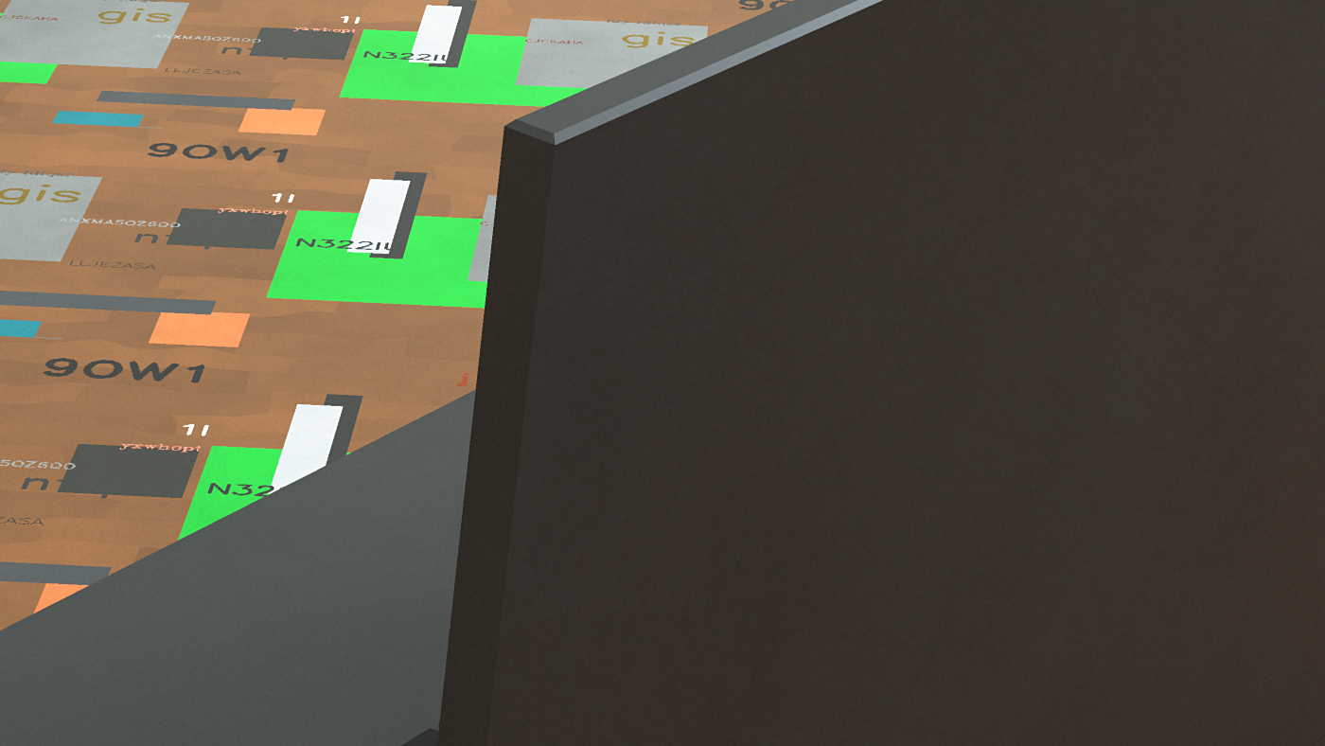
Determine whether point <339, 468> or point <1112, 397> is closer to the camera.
point <1112, 397>
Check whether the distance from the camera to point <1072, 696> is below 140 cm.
yes
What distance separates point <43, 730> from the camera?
84.5 cm
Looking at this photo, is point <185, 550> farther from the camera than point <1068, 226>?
yes
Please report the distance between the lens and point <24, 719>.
84.8 cm
